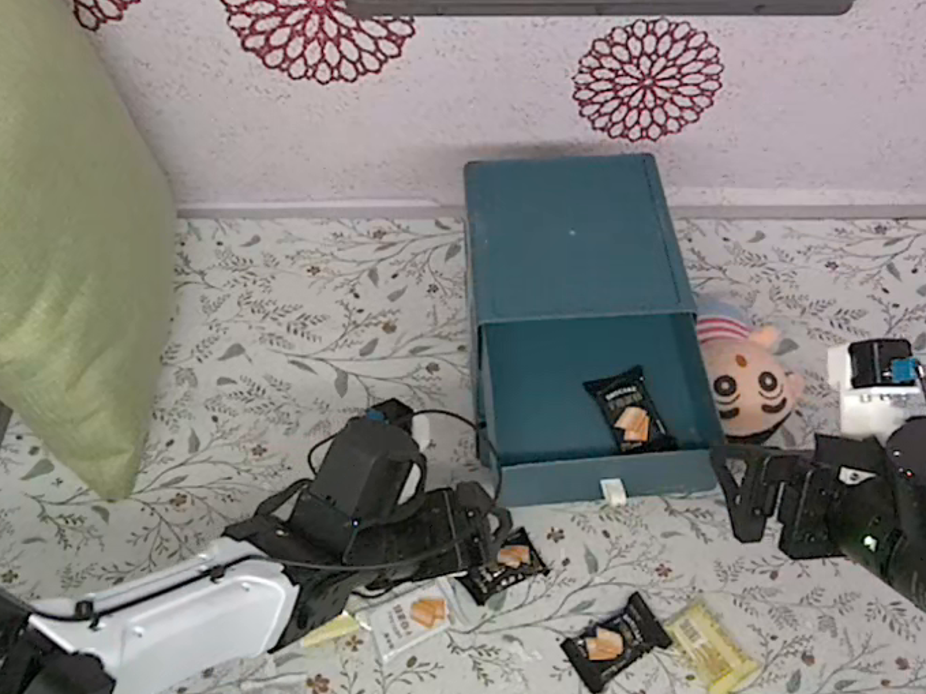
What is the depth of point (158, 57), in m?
1.114
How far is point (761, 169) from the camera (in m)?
1.257
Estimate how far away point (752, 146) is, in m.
1.232
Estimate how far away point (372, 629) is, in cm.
90.0
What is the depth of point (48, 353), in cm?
86.6
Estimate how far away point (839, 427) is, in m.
1.050
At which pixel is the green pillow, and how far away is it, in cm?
(44, 273), 85.8 cm
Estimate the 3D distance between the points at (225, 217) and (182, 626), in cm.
76.7
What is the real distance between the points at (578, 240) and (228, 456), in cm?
42.0
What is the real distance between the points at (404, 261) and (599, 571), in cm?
44.2
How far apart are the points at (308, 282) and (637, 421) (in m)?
0.482
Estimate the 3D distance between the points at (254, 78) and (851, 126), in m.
0.697
